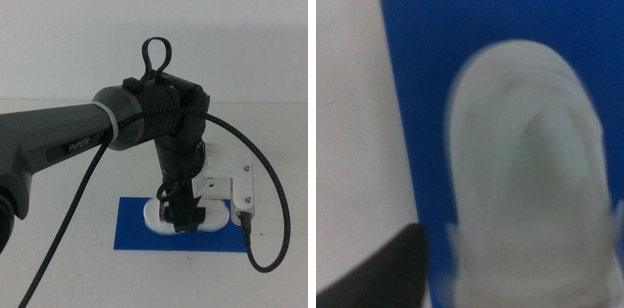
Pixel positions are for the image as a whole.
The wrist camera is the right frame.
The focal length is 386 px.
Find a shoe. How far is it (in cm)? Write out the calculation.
Position in the image: (532, 162)
Opposite edges: (451, 175), (606, 173)
Size in pixels = √((606 - 451)² + (175 - 173)²) = 155 px
Actual size ≈ 5.7 cm
Distance = focal length · actual size / size in pixels = 386 · 5.7 / 155 = 14.2 cm
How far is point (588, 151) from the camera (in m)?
0.136
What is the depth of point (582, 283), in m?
0.141
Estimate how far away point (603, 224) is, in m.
0.142
